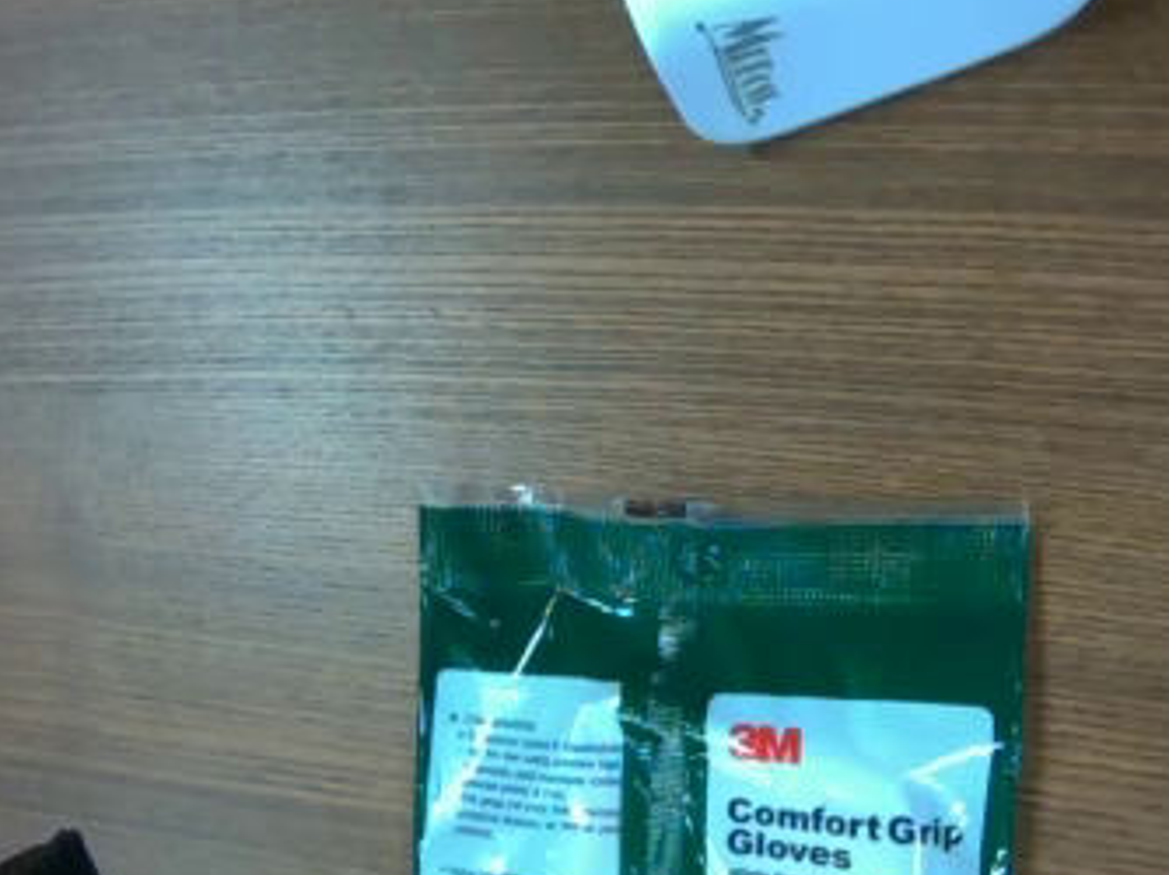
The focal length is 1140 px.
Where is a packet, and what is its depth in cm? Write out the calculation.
Location: (722, 687)
Edges: (417, 809), (1012, 818)
Size in pixels = √((1012 - 417)² + (818 - 809)²) = 595 px
Physical size ≈ 13.6 cm
Distance = focal length × physical size / size in pixels = 1140 × 13.6 / 595 = 26.1 cm
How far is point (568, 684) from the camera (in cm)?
26.1
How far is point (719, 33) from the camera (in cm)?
20.8
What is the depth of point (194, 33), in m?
0.297
